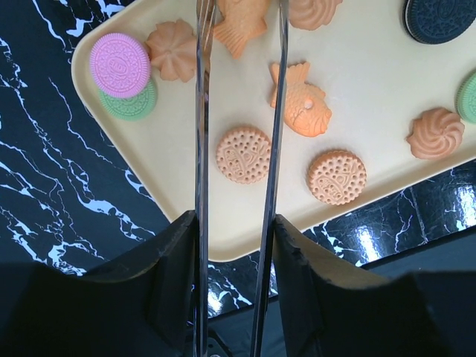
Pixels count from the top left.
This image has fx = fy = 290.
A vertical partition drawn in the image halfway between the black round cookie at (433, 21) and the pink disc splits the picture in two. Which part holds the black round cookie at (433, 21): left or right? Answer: right
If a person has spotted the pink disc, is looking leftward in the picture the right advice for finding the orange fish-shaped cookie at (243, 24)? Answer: no
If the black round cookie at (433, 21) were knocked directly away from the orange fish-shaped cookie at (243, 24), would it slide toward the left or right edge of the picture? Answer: right
